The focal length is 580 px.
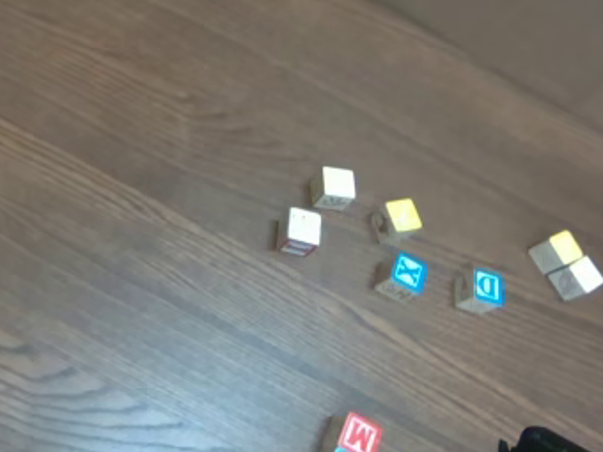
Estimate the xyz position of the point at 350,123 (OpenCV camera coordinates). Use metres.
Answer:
(0.048, -0.106, 0.618)

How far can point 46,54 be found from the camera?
20.10 inches

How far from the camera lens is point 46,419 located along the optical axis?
390 millimetres

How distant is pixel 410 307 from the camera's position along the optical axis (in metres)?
0.56

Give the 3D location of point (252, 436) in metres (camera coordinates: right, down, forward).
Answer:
(-0.039, 0.167, 0.447)

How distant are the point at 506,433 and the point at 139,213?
0.38 meters

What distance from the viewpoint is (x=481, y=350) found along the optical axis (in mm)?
567

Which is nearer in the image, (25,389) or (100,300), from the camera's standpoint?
(25,389)

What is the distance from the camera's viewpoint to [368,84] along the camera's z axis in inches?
25.62

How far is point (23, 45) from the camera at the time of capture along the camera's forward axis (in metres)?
0.50

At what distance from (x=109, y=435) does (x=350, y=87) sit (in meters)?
0.43

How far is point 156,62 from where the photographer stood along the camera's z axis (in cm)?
55.4

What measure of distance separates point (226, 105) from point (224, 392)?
0.904 feet

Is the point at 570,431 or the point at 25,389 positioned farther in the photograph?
the point at 570,431

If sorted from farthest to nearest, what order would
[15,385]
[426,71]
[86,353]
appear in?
[426,71] > [86,353] > [15,385]

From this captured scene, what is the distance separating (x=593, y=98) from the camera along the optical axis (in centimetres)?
74.0

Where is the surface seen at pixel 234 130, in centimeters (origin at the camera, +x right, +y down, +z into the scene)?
(-6.5, -9.2, 55.7)

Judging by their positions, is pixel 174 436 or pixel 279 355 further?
pixel 279 355

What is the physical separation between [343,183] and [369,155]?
8.2cm

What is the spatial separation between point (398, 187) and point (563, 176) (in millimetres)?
220

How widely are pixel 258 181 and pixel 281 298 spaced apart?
0.11 m

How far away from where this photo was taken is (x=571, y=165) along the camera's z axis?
722 mm

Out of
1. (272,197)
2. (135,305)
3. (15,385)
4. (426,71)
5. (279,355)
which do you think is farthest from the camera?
(426,71)
